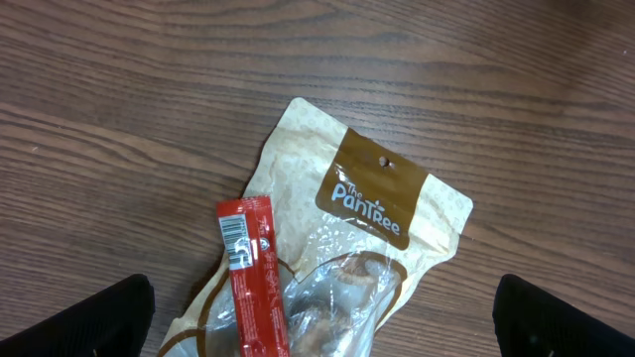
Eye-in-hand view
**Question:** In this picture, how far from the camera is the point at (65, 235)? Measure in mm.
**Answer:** ~206 millimetres

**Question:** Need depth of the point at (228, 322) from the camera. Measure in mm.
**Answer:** ~197 millimetres

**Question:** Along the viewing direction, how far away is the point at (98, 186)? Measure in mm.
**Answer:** ~208 millimetres

